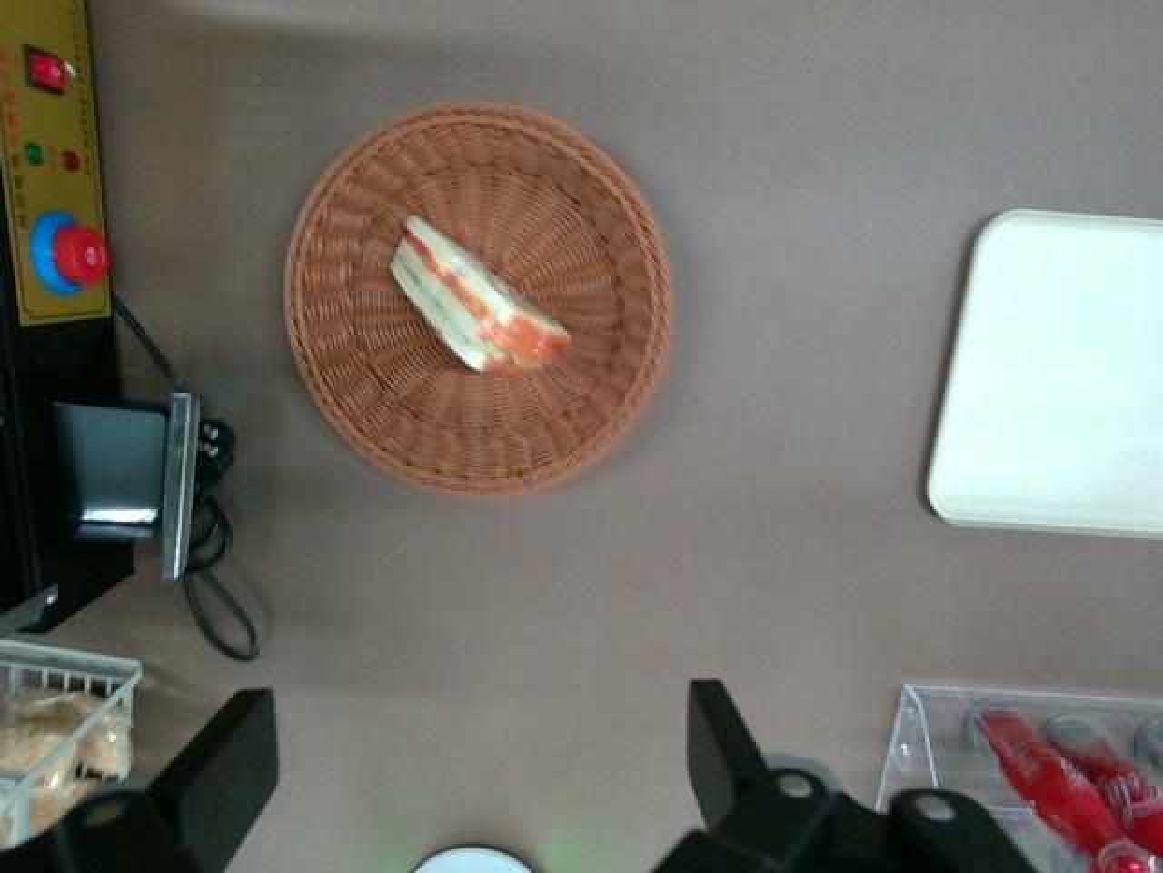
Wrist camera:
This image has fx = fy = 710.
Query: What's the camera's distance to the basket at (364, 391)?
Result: 57.7cm
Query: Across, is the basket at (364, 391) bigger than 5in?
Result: Yes
